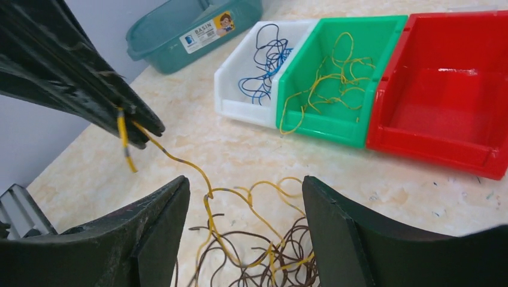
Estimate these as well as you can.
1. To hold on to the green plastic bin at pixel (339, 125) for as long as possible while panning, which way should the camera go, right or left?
Right.
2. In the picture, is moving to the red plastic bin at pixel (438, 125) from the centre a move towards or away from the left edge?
Away from.
